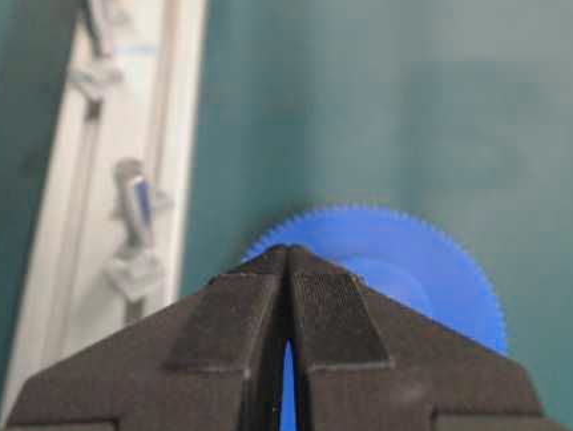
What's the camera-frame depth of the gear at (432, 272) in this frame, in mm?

391mm

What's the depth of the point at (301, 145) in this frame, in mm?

432mm

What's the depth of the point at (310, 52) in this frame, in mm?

467mm

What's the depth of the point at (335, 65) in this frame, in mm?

463mm

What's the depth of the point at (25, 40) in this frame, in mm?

460mm

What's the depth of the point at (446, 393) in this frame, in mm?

92mm

